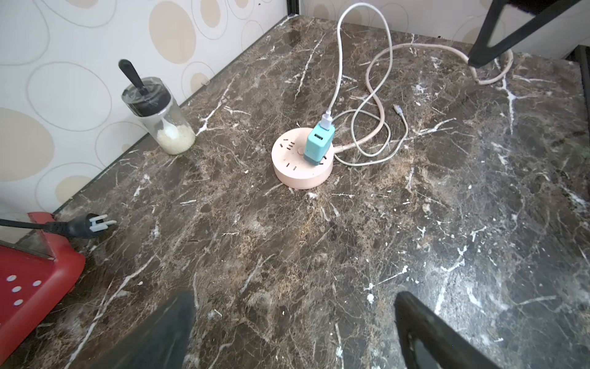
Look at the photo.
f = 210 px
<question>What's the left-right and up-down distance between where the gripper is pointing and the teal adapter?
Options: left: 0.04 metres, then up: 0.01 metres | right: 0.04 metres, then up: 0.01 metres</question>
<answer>right: 0.04 metres, then up: 0.01 metres</answer>
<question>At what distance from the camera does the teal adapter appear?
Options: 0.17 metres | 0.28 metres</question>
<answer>0.28 metres</answer>
